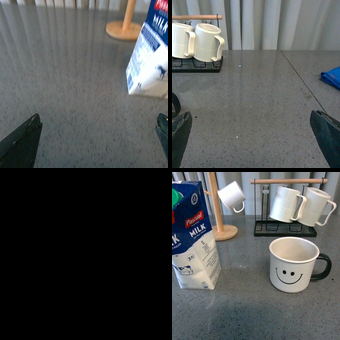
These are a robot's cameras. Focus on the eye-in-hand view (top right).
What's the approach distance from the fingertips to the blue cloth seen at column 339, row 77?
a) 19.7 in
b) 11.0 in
b

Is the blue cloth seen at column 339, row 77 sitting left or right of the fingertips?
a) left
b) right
b

